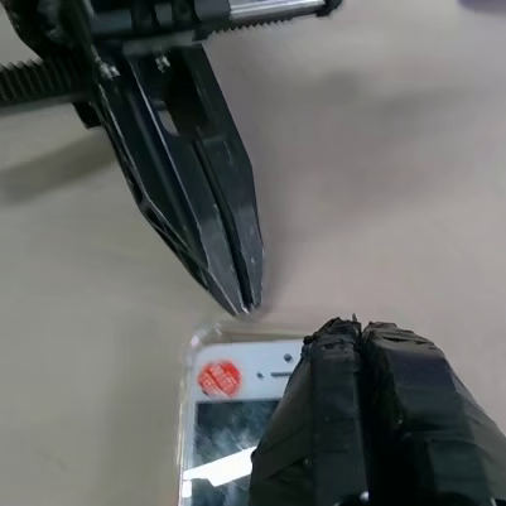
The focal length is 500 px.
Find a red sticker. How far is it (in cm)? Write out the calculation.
Position in the image: (218, 379)
Opposite edges: (198, 379), (240, 379)
Apparent span = 240 - 198 = 42 px
Physical span ≈ 1.2 cm
Distance = focal length * physical span / apparent span = 500 * 1.2 / 42 = 14.3 cm
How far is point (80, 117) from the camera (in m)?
0.154
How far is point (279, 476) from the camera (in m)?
0.060
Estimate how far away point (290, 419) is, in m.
0.068
